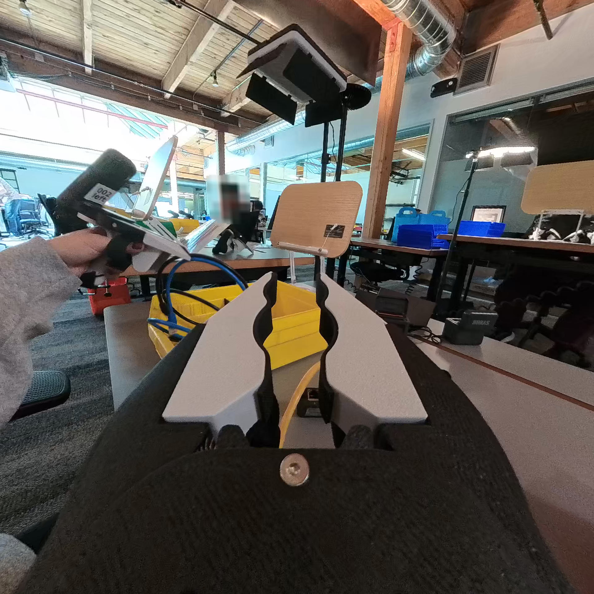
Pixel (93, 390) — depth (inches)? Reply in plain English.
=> Seen from the camera, pixel (93, 390) lies at a depth of 51.2in.
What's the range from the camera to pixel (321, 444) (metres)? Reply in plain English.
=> The distance from the camera to pixel (321, 444) is 0.297m.
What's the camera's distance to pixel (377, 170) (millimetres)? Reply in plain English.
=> The distance between the lens and pixel (377, 170) is 2934mm.
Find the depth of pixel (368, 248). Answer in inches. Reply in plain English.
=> From the lens, pixel (368, 248) is about 94.9in away.
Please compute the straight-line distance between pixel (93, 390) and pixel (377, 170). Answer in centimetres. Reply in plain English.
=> In the real scene, pixel (93, 390) and pixel (377, 170) are separated by 326.1cm, point to point.
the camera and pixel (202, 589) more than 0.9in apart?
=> yes
